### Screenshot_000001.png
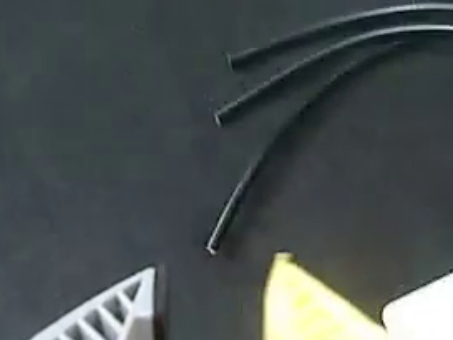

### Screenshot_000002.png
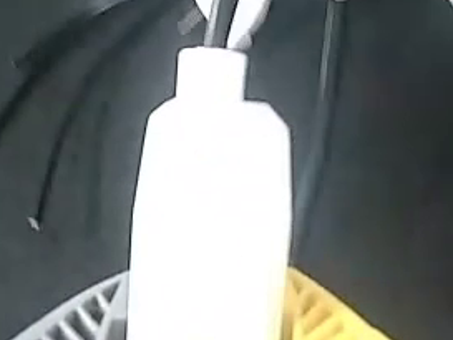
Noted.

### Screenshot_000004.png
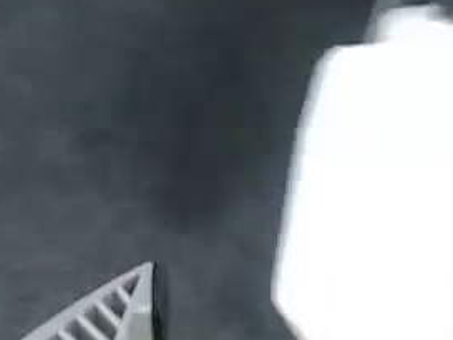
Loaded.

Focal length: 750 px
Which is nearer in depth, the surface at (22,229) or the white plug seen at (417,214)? white plug seen at (417,214)
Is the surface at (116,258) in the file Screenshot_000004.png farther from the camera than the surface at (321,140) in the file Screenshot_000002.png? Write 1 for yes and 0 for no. 0
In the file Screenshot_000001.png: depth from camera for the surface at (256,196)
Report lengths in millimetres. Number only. 224
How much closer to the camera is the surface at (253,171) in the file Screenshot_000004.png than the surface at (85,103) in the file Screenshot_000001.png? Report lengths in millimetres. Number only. 115
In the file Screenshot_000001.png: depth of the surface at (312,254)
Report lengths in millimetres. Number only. 214
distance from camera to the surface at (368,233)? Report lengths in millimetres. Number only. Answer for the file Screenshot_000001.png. 212
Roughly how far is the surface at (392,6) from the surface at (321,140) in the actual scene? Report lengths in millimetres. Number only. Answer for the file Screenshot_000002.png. 52
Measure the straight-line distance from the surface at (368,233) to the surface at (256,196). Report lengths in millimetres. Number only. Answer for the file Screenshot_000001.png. 34
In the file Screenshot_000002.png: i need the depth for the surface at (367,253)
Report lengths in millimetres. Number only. 242
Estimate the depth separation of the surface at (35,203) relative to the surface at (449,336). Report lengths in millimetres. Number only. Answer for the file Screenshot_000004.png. 33
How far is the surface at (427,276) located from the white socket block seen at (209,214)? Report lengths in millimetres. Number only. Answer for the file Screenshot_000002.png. 136
